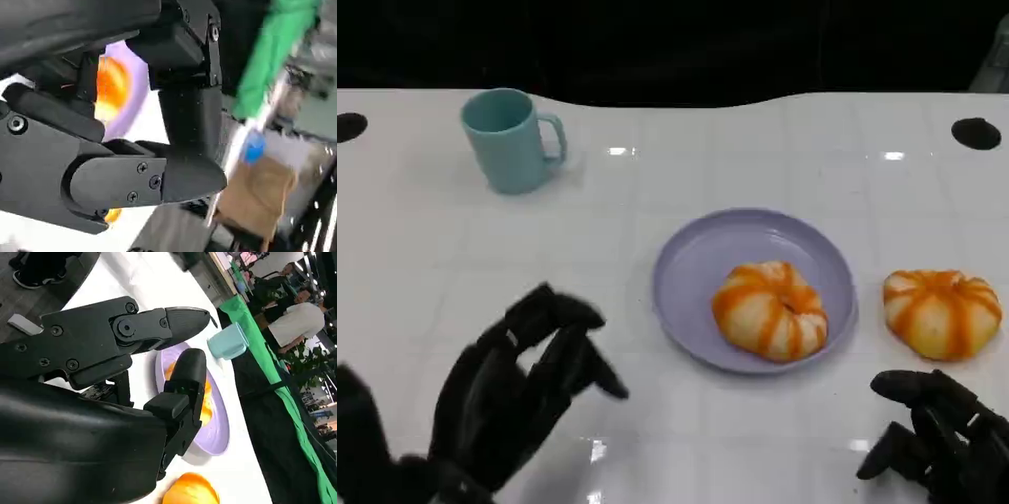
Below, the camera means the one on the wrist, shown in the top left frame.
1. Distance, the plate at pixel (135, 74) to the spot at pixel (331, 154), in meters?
6.372 meters
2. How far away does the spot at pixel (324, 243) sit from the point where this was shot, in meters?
5.612 meters
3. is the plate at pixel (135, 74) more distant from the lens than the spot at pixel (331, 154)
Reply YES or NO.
NO
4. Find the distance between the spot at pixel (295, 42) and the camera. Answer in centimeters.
119.8 centimeters
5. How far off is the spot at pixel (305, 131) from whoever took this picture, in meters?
1.271 meters
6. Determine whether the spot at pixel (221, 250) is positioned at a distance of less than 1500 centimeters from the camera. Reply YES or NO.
YES
